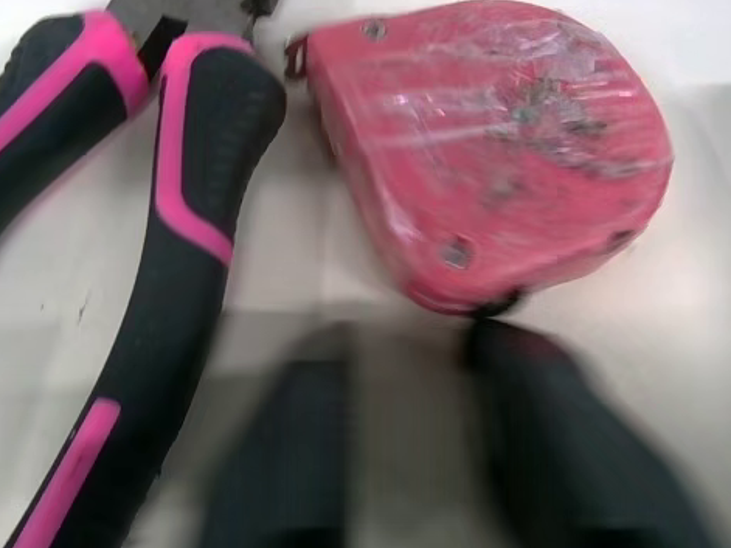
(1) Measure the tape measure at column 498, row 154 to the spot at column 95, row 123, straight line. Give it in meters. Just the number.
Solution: 0.068
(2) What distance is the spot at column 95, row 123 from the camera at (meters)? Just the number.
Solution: 0.104
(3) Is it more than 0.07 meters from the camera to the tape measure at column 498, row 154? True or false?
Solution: True.
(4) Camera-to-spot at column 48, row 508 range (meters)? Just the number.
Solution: 0.070
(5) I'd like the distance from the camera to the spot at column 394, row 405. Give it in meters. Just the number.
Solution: 0.096
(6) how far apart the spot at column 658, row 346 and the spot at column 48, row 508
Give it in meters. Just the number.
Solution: 0.094
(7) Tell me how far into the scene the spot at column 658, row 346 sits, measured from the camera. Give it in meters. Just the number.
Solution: 0.104
